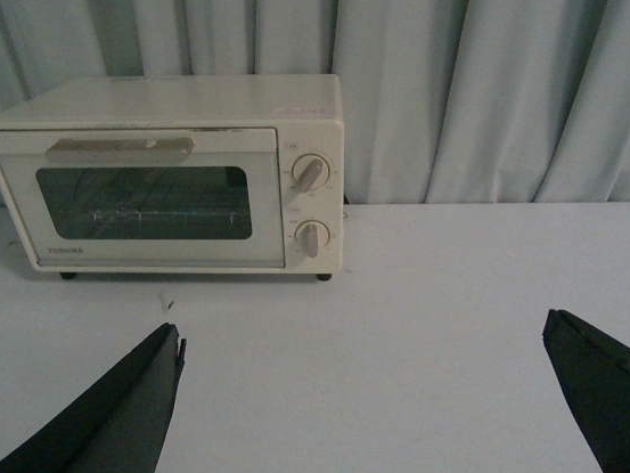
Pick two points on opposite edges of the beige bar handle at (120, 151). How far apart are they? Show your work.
True size ~ 12.5 cm
Endpoints: (47, 151), (190, 151)
Size in the image = 190 - 47 = 143 px
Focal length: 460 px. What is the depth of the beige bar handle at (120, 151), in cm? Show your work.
Distance = focal length * true size / size in the image = 460 * 12.5 / 143 = 40.2 cm
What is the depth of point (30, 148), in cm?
41.2
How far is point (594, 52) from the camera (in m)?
0.51
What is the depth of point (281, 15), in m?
0.49
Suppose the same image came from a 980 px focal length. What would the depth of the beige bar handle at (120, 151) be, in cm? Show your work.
Distance = focal length * true size / size in the image = 980 * 12.5 / 143 = 85.7 cm
